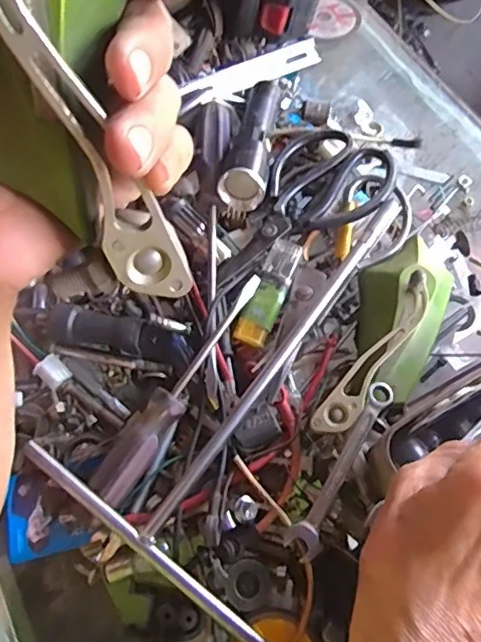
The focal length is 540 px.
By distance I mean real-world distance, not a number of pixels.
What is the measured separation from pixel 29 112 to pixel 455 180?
0.403 meters

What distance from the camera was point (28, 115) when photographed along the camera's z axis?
0.513 feet

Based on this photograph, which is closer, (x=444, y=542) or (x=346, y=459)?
(x=444, y=542)

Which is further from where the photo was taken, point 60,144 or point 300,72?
point 300,72

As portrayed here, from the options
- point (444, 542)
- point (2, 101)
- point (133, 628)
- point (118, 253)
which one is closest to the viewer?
point (2, 101)

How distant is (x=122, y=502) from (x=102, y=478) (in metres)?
0.020

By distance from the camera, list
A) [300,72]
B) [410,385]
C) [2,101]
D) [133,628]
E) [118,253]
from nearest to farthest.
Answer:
[2,101], [118,253], [133,628], [410,385], [300,72]

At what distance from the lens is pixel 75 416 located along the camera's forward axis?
37.9cm

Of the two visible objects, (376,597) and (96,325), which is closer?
(376,597)

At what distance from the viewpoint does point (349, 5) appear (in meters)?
0.563

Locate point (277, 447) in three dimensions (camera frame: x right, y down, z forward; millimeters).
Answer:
(24, 82, 355)

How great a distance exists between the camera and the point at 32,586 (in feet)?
1.138

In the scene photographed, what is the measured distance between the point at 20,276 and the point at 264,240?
9.69 inches

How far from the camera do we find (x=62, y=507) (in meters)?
0.362

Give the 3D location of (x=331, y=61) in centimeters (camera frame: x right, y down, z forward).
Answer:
(9.1, -25.8, 53.0)

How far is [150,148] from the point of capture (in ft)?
0.491

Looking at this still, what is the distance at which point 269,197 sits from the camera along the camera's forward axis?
0.422m

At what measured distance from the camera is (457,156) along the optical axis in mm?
483

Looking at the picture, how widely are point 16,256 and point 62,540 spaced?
242 millimetres

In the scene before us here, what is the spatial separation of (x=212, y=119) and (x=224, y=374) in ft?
0.658

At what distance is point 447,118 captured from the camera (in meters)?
0.501

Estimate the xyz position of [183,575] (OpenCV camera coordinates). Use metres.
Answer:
(-0.033, 0.146, 0.317)

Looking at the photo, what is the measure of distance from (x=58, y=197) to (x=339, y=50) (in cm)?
45.7
